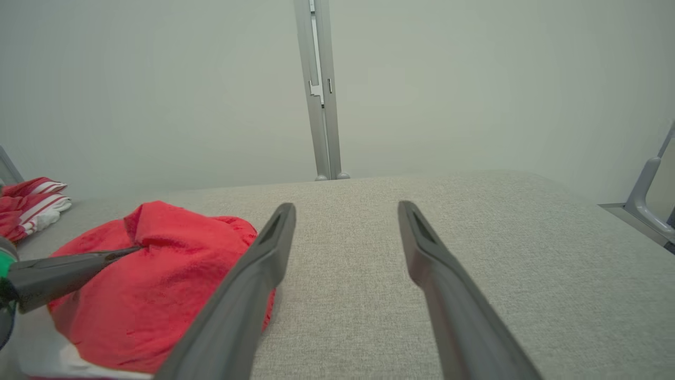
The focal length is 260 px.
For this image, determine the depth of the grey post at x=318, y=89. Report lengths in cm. About 66.5 centimetres from the camera.
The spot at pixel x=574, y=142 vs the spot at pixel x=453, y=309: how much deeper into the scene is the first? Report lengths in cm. Just about 66.6 centimetres.
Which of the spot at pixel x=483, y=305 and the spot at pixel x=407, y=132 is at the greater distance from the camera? Probably the spot at pixel x=407, y=132.
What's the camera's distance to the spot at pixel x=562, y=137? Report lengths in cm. Close to 72.5 centimetres.
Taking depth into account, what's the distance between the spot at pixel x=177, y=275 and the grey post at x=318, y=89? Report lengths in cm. It's about 58.1 centimetres.
